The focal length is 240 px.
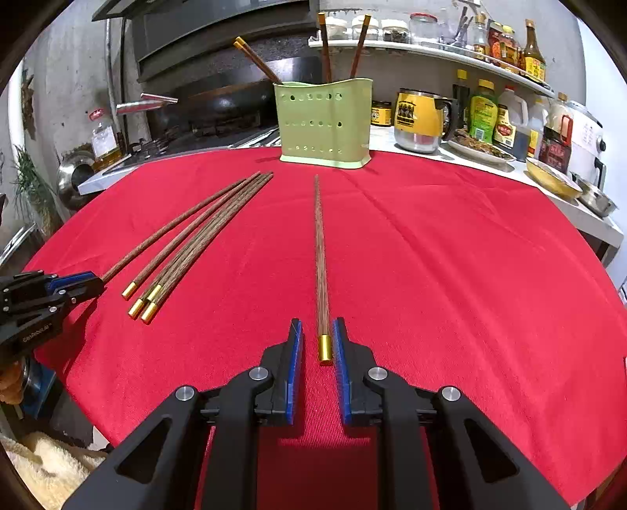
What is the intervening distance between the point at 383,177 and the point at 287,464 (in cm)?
32.3

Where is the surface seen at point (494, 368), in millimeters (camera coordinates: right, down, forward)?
(105, 59, 104)

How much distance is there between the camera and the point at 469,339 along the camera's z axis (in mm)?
121

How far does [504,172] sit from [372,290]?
0.500 m

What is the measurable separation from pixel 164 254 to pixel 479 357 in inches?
10.15

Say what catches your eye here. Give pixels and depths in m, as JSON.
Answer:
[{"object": "yellow mug", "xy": [417, 118], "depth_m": 0.366}, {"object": "red cloth", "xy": [451, 275], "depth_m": 0.162}, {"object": "green perforated holder", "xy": [325, 122], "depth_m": 0.295}]

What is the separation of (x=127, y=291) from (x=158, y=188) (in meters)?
0.268

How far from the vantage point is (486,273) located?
0.529 ft

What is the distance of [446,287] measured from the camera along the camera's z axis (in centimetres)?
15.4

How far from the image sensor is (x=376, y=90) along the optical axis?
63.7 cm

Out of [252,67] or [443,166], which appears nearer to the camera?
[443,166]

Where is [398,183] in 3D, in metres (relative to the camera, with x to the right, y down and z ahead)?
(0.105, -0.108, 0.285)

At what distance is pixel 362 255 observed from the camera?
18.2cm

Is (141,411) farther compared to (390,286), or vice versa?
(390,286)

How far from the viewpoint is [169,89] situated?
0.734 m

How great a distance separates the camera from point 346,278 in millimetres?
165

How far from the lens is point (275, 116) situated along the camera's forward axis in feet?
2.337

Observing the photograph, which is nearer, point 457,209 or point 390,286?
point 390,286
